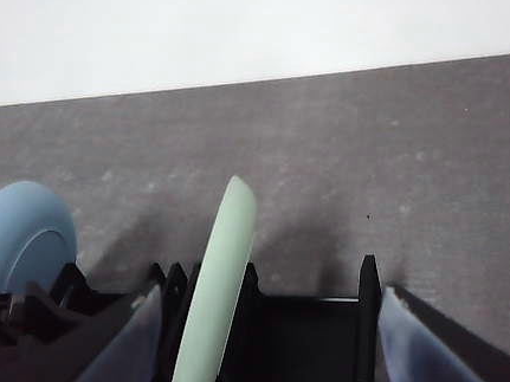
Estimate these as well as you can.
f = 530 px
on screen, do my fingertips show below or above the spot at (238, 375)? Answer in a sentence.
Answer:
The fingertips appear above the spot at (238, 375) in the 2D image.
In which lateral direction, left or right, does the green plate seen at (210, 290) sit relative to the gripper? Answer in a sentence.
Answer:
The green plate seen at (210, 290) is positioned to the gripper's left.
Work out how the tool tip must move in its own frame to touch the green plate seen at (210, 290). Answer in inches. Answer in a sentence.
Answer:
Using the gripper's own axes, the move from the fingertips to the green plate seen at (210, 290) is 1.6 in left, 4.4 in down and 7.6 in forward.
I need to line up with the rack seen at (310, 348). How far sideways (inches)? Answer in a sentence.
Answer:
With respect to the gripper tips, the lateral displacement of the rack seen at (310, 348) is 0.2 in right.
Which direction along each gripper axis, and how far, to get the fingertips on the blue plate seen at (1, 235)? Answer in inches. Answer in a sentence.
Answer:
Measured from the fingertips in the gripper frame, the blue plate seen at (1, 235) lies 8.4 in left, 4.5 in down and 11.0 in forward.
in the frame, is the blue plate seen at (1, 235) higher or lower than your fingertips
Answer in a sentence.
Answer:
In the frame, the blue plate seen at (1, 235) appears higher than the fingertips.
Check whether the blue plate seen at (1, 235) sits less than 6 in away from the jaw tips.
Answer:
No.
